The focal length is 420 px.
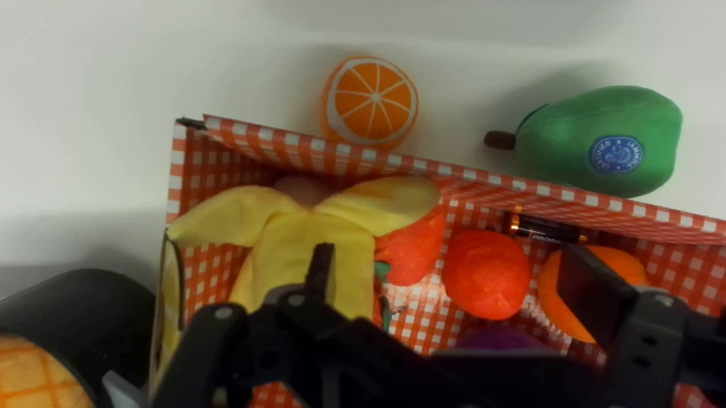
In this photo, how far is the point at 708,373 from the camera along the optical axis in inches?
4.45

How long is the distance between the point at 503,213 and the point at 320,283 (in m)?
0.18

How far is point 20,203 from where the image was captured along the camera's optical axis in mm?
272

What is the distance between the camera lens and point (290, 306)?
4.41 inches

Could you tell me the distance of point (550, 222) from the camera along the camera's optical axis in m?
0.26

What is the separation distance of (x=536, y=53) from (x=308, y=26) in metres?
0.14

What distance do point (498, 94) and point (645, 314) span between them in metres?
0.18

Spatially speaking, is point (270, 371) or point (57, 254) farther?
point (57, 254)

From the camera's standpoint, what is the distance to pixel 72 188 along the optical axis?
10.65 inches

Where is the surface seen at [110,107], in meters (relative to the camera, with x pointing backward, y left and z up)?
(-0.261, 0.159, 0.062)

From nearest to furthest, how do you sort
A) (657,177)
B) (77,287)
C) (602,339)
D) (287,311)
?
(287,311) < (602,339) < (657,177) < (77,287)

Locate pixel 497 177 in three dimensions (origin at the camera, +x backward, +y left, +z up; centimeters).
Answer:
(-17.3, -5.5, 1.2)

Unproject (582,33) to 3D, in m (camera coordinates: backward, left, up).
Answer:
(-0.254, -0.133, 0.105)

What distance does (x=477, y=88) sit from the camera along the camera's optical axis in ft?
0.85

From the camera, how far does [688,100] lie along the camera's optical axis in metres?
0.26

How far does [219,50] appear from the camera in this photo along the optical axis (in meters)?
0.26

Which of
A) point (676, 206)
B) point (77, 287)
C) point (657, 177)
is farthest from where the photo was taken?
point (676, 206)

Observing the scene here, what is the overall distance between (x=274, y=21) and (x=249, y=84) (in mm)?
41

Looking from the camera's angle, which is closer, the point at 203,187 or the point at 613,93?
the point at 203,187

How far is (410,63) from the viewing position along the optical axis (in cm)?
25.7

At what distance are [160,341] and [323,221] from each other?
0.09m

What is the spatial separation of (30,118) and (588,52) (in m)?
0.35

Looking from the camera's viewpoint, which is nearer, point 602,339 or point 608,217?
point 602,339
